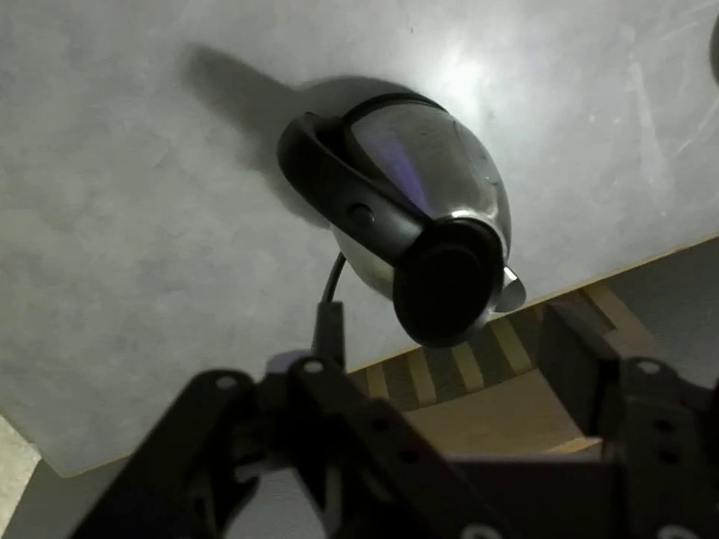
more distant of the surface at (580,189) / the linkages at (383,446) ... surface at (580,189)
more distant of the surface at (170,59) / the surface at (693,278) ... surface at (693,278)
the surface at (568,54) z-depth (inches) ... 22
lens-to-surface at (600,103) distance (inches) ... 23
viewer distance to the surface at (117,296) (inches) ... 25
